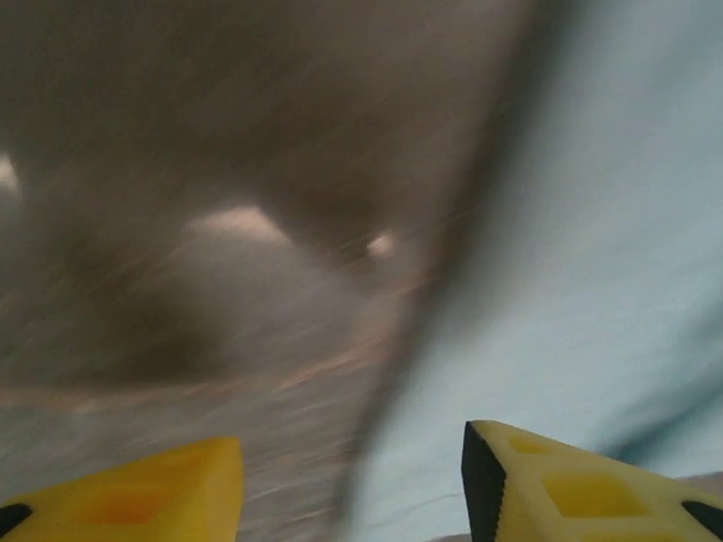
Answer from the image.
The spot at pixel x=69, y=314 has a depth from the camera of 9 centimetres.
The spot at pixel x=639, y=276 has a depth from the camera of 13 centimetres.
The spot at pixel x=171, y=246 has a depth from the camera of 8 centimetres.
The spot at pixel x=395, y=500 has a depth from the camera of 17 centimetres.
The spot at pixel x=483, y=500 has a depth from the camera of 8 centimetres.
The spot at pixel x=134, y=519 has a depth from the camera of 7 centimetres.
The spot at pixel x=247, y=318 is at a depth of 10 centimetres.
